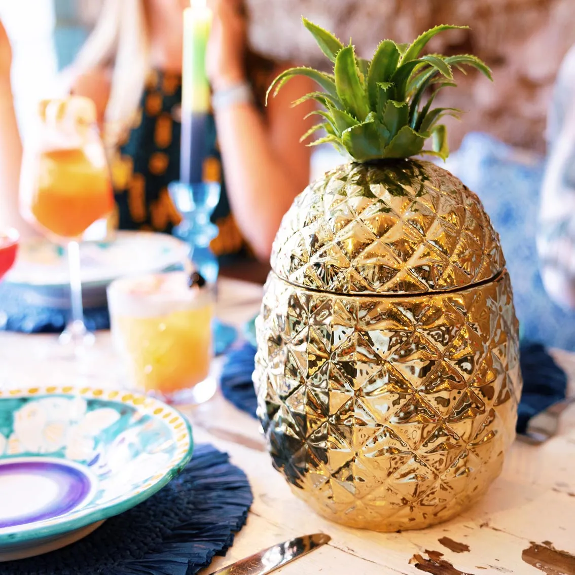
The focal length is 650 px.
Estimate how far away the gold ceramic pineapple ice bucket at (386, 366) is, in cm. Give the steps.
Edges: (386, 161), (386, 530)
Actual size ≈ 25.5 cm
Apparent size = 530 - 161 = 369 px
Distance from the camera = focal length * actual size / apparent size = 650 * 25.5 / 369 = 44.9 cm
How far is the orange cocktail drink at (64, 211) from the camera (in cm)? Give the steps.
Edges: (65, 97), (65, 343)
Actual size ≈ 36.7 cm
Apparent size = 343 - 97 = 246 px
Distance from the camera = focal length * actual size / apparent size = 650 * 36.7 / 246 = 97.0 cm
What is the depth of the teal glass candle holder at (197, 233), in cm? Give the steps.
Edges: (210, 182), (210, 284)
Actual size ≈ 16.3 cm
Apparent size = 284 - 182 = 102 px
Distance from the camera = focal length * actual size / apparent size = 650 * 16.3 / 102 = 103.9 cm
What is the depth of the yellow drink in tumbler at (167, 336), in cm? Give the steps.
Edges: (168, 272), (168, 401)
Actual size ≈ 15.1 cm
Apparent size = 401 - 272 = 129 px
Distance from the camera = focal length * actual size / apparent size = 650 * 15.1 / 129 = 76.1 cm
